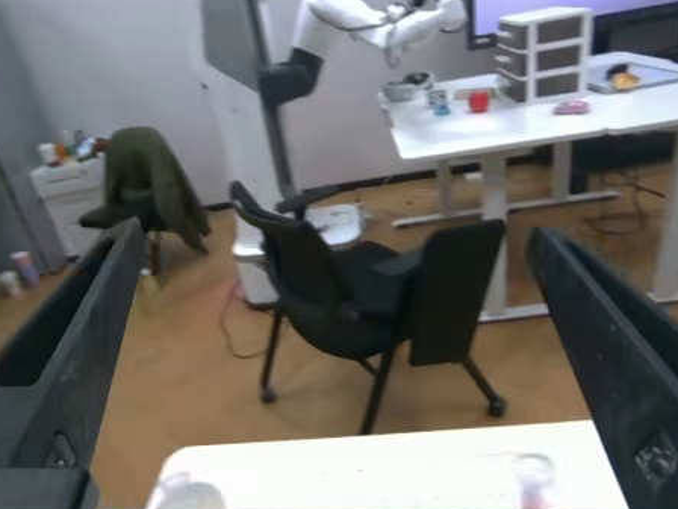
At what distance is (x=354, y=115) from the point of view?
3.159 metres

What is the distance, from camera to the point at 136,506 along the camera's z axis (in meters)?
1.367

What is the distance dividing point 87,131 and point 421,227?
7.562 feet

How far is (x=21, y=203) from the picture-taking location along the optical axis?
2.699 m

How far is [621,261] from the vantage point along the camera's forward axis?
213.8cm

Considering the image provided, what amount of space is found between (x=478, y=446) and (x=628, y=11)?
2.783m

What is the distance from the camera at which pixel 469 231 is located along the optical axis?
3.467 ft

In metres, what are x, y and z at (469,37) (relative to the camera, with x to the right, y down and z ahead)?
(0.684, -1.143, 2.631)

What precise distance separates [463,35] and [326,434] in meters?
2.426

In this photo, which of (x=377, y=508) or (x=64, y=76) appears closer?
(x=377, y=508)

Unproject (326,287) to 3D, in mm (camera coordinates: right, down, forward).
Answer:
(-32, 75, 1129)

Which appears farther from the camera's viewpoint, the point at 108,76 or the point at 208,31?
the point at 108,76

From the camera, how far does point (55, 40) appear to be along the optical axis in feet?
9.536

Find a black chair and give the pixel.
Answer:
[366, 288]

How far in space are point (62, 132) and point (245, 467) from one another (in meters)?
3.255

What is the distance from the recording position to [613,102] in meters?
1.698

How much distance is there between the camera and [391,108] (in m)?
2.160

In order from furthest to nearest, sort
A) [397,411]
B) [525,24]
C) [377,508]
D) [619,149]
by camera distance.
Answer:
[619,149]
[525,24]
[397,411]
[377,508]
